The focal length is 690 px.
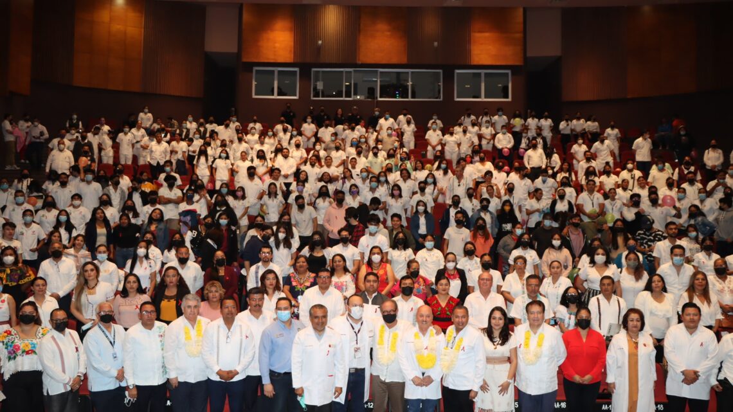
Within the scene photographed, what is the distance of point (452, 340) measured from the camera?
8258 mm

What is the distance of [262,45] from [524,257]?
19709mm

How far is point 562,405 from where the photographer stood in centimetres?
926

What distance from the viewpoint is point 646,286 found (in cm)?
1024

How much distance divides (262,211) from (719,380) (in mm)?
9846

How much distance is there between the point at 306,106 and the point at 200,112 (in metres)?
4.59

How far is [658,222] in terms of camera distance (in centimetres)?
1549

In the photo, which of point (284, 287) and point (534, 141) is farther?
point (534, 141)

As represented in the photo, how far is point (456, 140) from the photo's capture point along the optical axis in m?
21.3

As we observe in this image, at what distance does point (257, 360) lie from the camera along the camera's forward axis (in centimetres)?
868

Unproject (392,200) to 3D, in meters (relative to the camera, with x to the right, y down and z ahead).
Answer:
(0.58, -0.12, 15.48)

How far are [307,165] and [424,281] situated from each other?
7782 mm

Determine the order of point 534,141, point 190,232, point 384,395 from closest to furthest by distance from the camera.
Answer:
point 384,395
point 190,232
point 534,141

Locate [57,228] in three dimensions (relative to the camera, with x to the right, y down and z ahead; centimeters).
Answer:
(-591, 43, 1324)

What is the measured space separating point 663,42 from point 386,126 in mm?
11512

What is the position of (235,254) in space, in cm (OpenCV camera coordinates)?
(-244, 90, 1288)

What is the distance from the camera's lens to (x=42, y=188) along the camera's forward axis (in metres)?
16.0

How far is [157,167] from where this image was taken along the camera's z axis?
1869 centimetres

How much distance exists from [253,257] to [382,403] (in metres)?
4.20

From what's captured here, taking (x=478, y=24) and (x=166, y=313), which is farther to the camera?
(x=478, y=24)

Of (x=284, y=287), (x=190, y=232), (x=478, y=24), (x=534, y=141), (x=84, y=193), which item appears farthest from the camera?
(x=478, y=24)

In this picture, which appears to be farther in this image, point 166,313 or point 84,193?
point 84,193

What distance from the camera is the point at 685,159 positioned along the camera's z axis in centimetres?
1841
